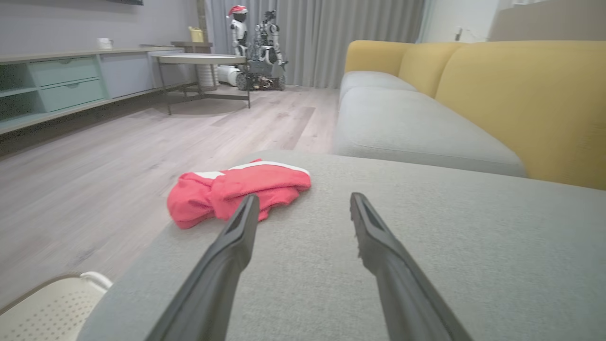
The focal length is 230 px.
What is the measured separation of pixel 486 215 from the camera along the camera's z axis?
1.110ft

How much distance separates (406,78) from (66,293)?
8.749 ft

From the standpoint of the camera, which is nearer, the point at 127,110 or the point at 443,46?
the point at 443,46

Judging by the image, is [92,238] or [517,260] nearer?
[517,260]

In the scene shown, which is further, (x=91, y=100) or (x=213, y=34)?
(x=213, y=34)

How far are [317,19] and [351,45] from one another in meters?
1.013

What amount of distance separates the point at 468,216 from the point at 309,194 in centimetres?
24.0

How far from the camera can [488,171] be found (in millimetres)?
657

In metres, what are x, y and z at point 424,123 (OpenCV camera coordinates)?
(0.431, -0.203, 0.812)

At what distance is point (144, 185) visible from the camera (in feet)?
3.450

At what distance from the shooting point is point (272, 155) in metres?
0.536

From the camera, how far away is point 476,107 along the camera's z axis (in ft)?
3.371

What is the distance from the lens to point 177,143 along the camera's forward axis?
1.493 metres

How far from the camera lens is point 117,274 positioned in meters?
0.655

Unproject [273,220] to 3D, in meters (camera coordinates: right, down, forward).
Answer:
(-0.041, 0.056, 0.325)

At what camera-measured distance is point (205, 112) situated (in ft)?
6.985

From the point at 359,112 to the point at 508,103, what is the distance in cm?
54.5
